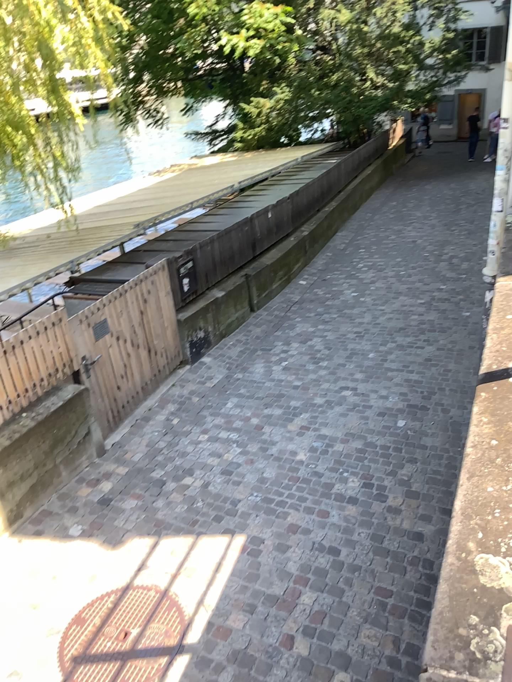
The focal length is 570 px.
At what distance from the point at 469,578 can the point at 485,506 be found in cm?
26

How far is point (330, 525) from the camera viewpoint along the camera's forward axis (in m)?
3.86

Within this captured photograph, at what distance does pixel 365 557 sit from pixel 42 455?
2425mm

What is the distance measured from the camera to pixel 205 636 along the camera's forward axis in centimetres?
312

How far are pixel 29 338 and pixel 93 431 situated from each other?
1076 mm

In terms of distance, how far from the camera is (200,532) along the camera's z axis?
393 cm

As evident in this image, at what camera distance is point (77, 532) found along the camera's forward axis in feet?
13.1

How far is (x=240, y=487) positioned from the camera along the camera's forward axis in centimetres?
433

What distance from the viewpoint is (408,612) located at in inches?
124

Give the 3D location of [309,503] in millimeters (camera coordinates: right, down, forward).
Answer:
(377, 1186, 4090)

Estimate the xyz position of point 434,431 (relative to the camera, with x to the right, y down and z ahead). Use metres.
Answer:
(1.47, 0.77, 4.70)

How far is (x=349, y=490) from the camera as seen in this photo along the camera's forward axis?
4172 millimetres

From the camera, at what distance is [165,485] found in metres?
4.43

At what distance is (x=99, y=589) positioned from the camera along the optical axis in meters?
3.52

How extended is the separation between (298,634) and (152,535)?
129cm

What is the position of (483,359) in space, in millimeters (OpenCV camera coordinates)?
(936, 86, 2354)

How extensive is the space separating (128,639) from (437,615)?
7.54 feet
